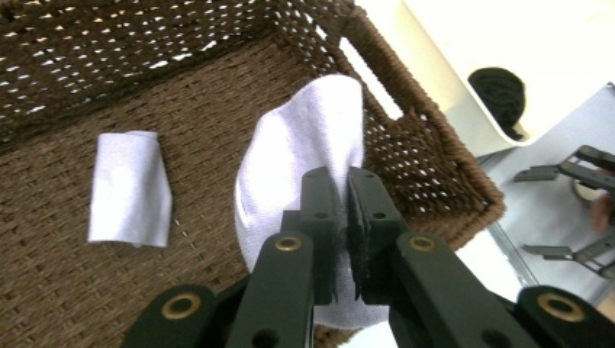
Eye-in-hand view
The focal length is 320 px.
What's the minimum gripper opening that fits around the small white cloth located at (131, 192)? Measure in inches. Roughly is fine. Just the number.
2
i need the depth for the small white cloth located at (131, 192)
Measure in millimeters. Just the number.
227
